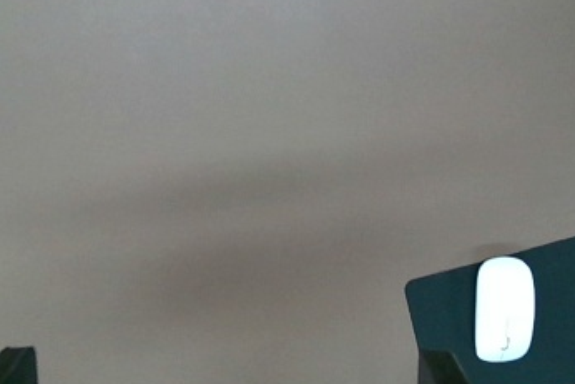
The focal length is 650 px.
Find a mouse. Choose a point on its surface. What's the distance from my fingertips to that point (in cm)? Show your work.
Where the fingertips would meet: pixel (229, 363), depth ≈ 16.4 cm
Mouse: pixel (506, 278), depth ≈ 64.3 cm
Ahead = object depth − fingertip depth = 64.3 − 16.4 = 47.9 cm
Right of the fingertips ≈ 24.7 cm
Down from the fingertips ≈ 9.6 cm
Total distance = √(ahead² + right² + down²) = √(47.9² + 24.7² + 9.6²) = 54.7 cm
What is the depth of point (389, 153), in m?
0.63
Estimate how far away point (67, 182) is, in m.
0.62
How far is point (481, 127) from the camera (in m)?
0.63
